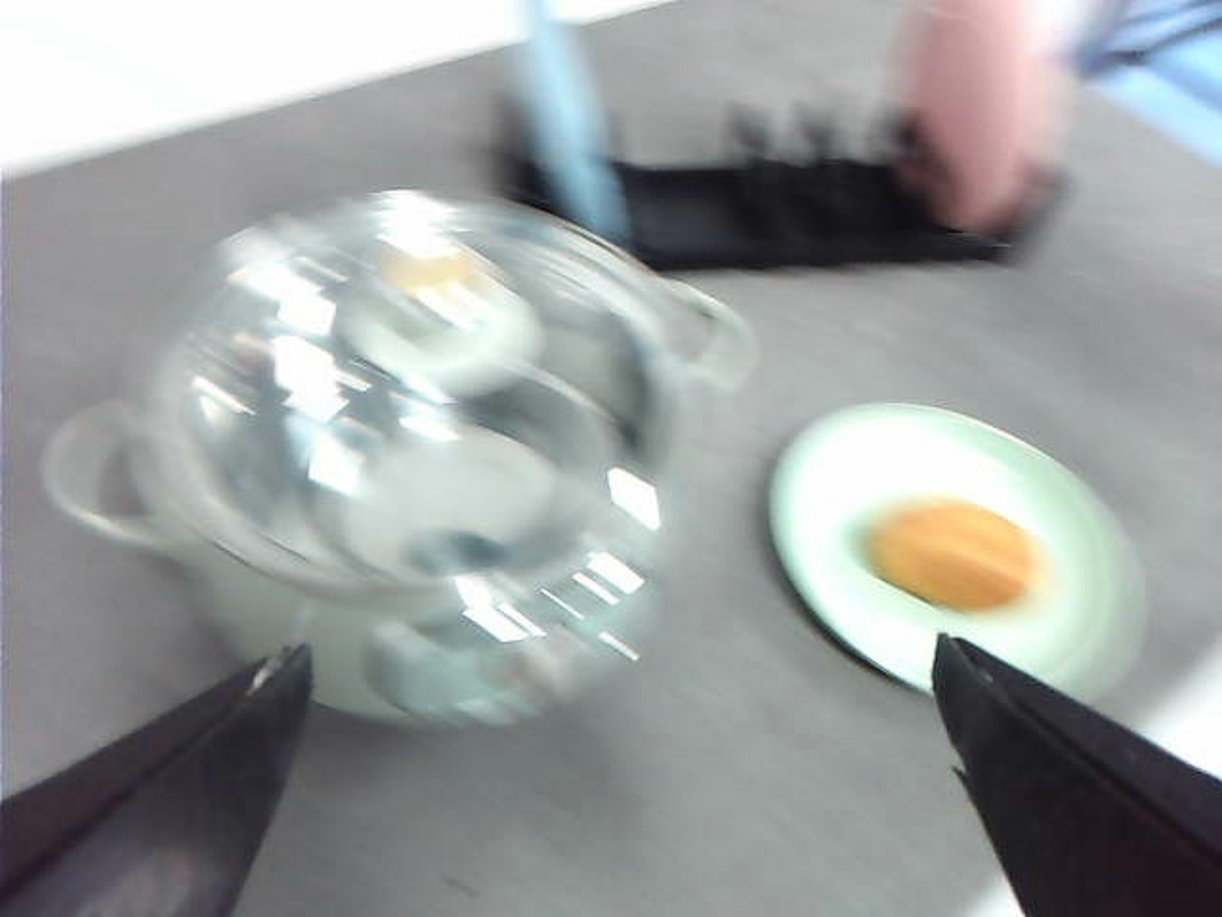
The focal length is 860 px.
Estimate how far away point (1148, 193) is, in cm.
80.7
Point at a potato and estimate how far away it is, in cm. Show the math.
Pixel: (953, 556)
Endpoints: (932, 604), (976, 505)
Span in pixels = √((976 − 932)² + (604 − 505)²) = 108 px
Physical span ≈ 6.2 cm
Distance from the camera = focal length × physical span / span in pixels = 860 × 6.2 / 108 = 49.4 cm
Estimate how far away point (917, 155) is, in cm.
67.8
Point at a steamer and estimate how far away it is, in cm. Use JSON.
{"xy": [411, 449], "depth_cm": 49.4}
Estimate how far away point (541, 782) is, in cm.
42.1
